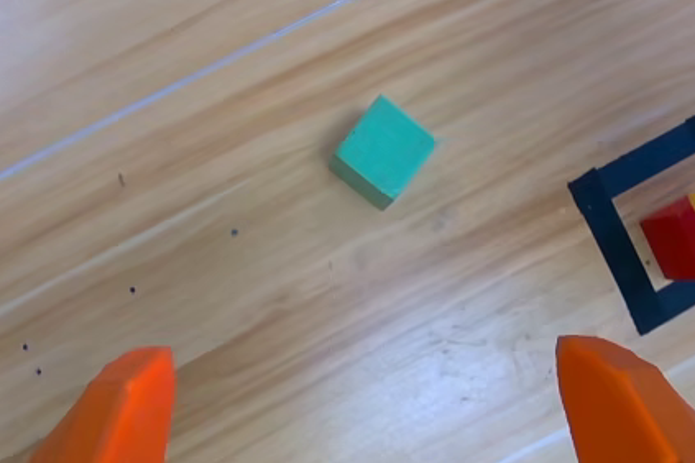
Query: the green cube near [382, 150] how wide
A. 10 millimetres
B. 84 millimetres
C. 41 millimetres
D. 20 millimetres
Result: C
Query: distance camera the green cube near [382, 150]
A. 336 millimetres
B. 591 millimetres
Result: A
